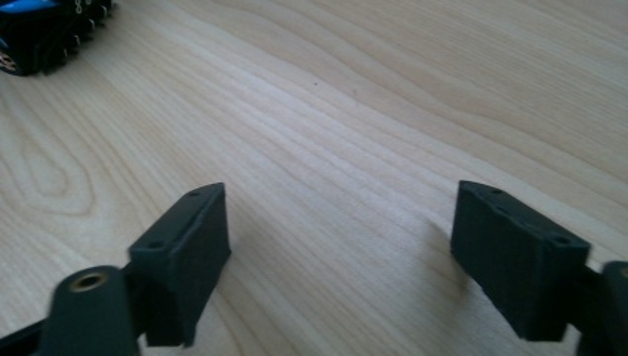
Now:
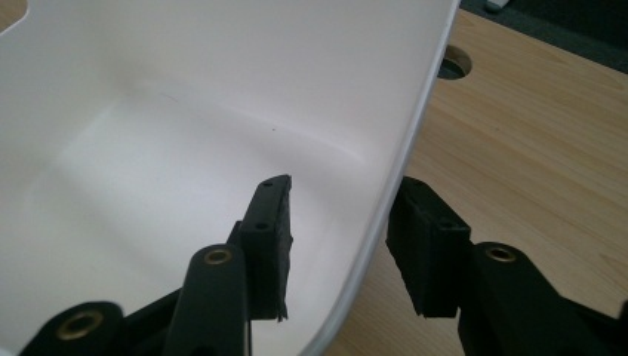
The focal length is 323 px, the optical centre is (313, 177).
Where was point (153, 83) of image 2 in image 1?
out of view
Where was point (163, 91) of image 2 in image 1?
out of view
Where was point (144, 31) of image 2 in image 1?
out of view
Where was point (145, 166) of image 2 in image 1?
out of view
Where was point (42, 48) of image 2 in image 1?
out of view
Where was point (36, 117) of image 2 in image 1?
out of view
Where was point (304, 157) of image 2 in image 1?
out of view
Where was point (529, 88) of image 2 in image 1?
out of view
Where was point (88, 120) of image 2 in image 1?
out of view
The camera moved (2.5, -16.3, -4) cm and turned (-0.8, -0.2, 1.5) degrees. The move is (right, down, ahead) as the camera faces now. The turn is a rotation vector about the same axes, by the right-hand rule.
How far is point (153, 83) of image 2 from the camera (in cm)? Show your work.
In image 1: out of view, so can't triangulate
Depth ~ 28.9 cm
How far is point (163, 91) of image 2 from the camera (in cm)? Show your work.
In image 1: out of view, so can't triangulate
Depth ~ 28.8 cm
